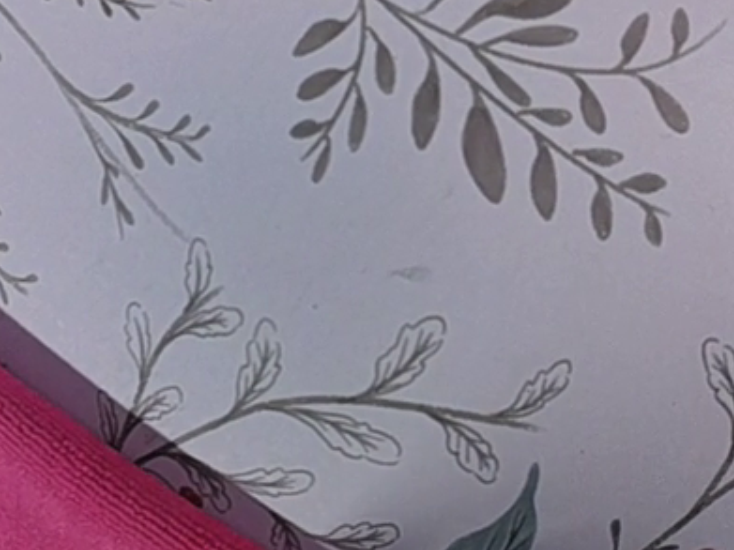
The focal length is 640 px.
Q1. please estimate depth for the spot at pixel (361, 335)
Roughly is fine.
A1. Roughly 4 in.

Q2. Depth estimate for the spot at pixel (17, 425), please. Roughly is fine.
A2. Roughly 4 in.

Q3. How far are the spot at pixel (8, 412) and the spot at pixel (475, 541) from each other? Roughly is fine.
A3. Roughly 3 in.

Q4. The spot at pixel (17, 425) from the spot at pixel (599, 453), distance? Roughly is fine.
A4. Roughly 4 in.

